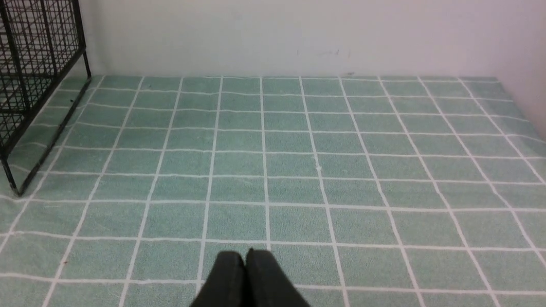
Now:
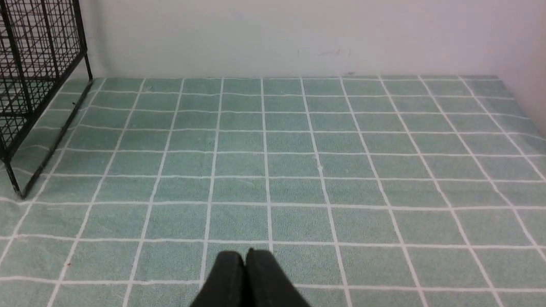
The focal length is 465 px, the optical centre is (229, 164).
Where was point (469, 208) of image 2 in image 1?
[468, 210]
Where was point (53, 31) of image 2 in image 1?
[52, 28]
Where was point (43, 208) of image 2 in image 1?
[40, 206]
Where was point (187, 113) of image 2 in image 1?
[186, 112]
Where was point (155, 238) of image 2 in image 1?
[152, 237]
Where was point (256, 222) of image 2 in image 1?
[254, 222]
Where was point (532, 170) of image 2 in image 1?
[531, 173]
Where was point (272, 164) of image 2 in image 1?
[271, 163]
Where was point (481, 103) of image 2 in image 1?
[480, 105]
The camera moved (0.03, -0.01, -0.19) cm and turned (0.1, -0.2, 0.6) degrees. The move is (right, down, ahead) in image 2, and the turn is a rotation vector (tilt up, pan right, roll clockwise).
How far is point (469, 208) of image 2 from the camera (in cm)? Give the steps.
Match in image 1: (468, 210)
Lens distortion: small
Corrected for the turn = (468, 210) rotated by (-0.1, 0.2, -0.6) degrees = (471, 208)
Parallax in x = 471 - 469 = 2 px, too small to triangulate
Depth ~ 37.9 cm
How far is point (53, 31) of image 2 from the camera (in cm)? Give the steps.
Match in image 1: (52, 28)
Lens distortion: small
Corrected for the turn = (52, 28) rotated by (-0.1, 0.2, -0.6) degrees = (53, 31)
Parallax in x = 53 - 53 = 0 px, too small to triangulate
Depth ~ 51.7 cm
